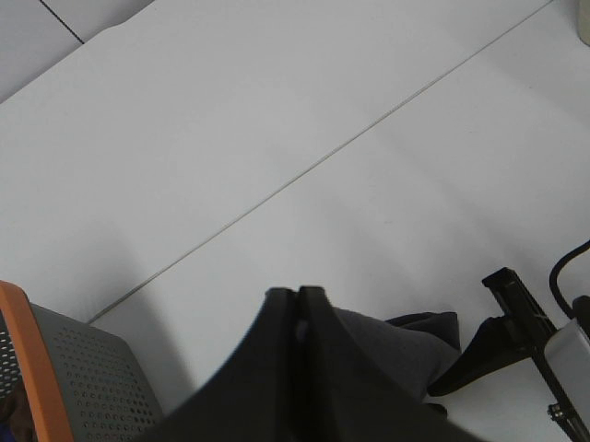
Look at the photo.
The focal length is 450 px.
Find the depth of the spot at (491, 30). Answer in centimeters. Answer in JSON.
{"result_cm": 59.4}
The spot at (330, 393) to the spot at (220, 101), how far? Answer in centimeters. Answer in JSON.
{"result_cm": 68.8}
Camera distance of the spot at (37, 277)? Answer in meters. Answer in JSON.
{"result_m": 0.688}
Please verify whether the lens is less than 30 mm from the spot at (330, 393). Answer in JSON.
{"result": false}
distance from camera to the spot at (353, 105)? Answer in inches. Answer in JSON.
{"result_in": 24.4}
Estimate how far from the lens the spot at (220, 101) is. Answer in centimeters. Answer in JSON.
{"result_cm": 72.3}
